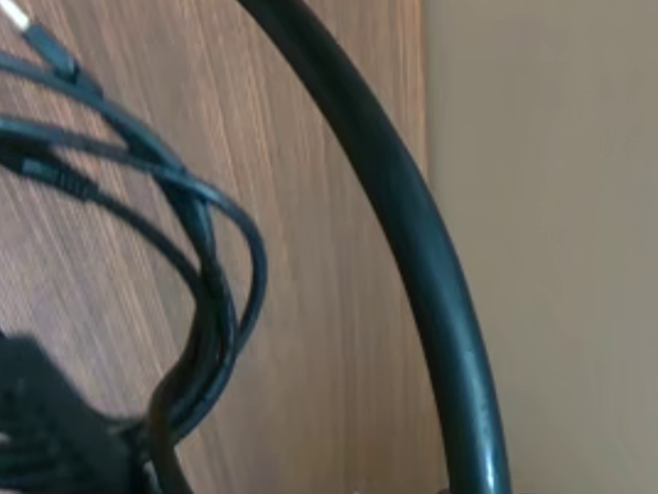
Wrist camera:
> Depth comparison between point (15,367) and point (20,92): which is farther?
[A] point (15,367) [B] point (20,92)
[B]
> How far is point (303,104) away from point (15,367)?
[A] 16.3 centimetres [B] 32.7 centimetres [C] 8.2 centimetres
[B]
> closer to camera: point (303,104) or point (266,421)?
[A] point (303,104) [B] point (266,421)
[A]
> Is point (15,355) farther from the camera than point (106,330)?
[A] No [B] Yes
[A]
> Not the pixel distance, the real one: how far is point (3,291) from point (106,330)?
[A] 6.7 centimetres [B] 3.8 centimetres
[A]
> Can you estimate how far point (20,92) is from point (15,355)?
[A] 6.2 centimetres [B] 21.5 centimetres [C] 14.2 centimetres [D] 9.4 centimetres
[B]
> Depth reading at point (3,291)?
[A] 86.0 centimetres [B] 334.4 centimetres [C] 43.6 centimetres [D] 169.5 centimetres
[C]
